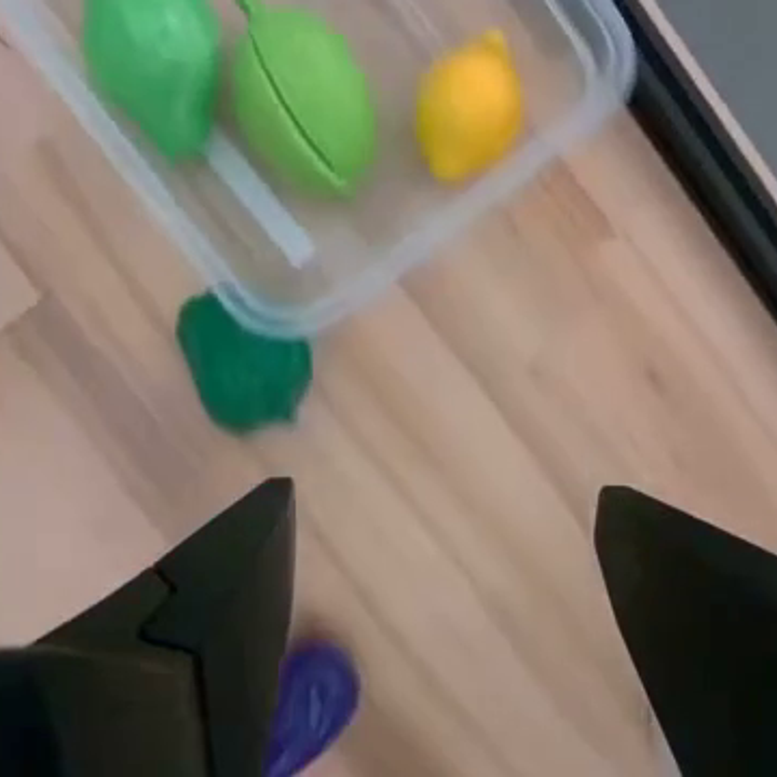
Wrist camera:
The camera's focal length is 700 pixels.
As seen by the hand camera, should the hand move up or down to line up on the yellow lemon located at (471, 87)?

Up

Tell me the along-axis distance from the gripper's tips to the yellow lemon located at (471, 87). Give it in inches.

7.6 in

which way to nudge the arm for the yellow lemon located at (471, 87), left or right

Right

